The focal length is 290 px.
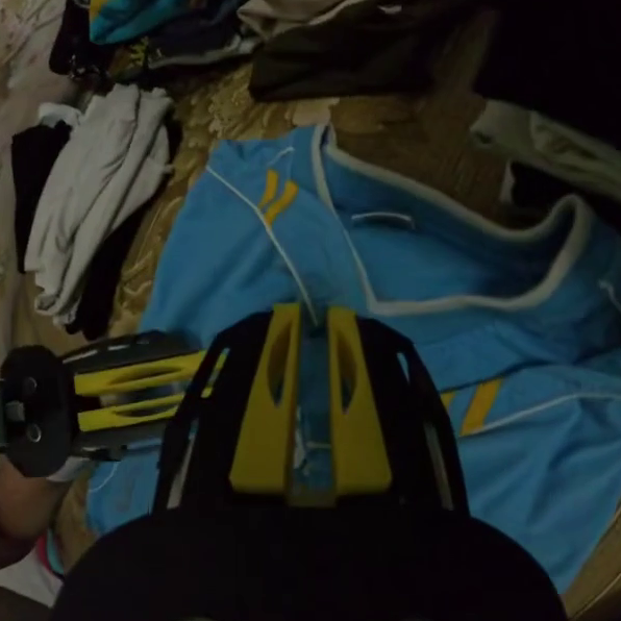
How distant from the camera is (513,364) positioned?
0.175m

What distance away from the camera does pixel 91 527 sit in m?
0.425

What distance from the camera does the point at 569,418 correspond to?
14.8cm

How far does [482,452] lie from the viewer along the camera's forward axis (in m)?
0.174

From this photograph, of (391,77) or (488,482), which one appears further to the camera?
(391,77)

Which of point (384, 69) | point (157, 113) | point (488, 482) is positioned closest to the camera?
point (488, 482)

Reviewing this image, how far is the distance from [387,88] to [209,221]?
23.6cm

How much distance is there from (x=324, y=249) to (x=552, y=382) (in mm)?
202

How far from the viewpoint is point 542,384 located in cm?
16.0

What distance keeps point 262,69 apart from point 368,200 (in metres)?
0.260

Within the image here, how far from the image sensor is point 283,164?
0.868 feet

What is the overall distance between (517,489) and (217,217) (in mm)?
370

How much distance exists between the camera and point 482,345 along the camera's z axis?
0.186 meters

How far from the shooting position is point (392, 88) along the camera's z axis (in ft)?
0.807

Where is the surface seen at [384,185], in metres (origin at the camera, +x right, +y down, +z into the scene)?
(0.055, -0.093, 0.204)

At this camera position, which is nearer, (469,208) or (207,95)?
(469,208)

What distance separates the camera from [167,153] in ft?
1.287

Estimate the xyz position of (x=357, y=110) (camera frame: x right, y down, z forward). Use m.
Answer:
(0.049, -0.213, 0.270)

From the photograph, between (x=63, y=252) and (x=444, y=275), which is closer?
(x=444, y=275)

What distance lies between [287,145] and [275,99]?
125mm

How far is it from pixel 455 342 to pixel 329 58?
1.022ft

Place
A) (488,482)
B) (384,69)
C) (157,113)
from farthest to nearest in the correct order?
(157,113), (384,69), (488,482)

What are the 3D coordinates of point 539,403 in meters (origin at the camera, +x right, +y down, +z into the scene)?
(0.158, 0.063, 0.159)
